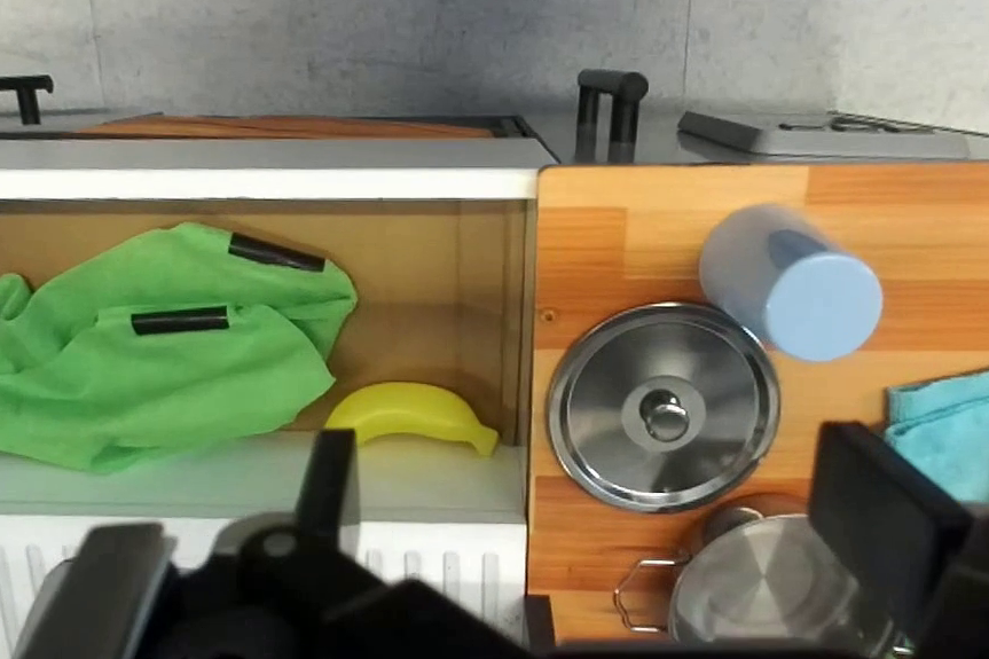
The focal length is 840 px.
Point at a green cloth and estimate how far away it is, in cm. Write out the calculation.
Position in the image: (138, 384)
Edge pixels: (106, 250), (159, 456)
Size in the image = √((159 − 106)² + (456 − 250)²) = 213 px
Physical size ≈ 11.3 cm
Distance = focal length × physical size ÷ size in the image = 840 × 11.3 ÷ 213 = 44.6 cm
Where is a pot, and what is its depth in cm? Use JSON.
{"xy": [762, 573], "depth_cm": 37.0}
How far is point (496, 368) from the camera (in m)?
0.473
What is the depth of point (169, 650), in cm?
9.5
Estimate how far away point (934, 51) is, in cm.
82.1
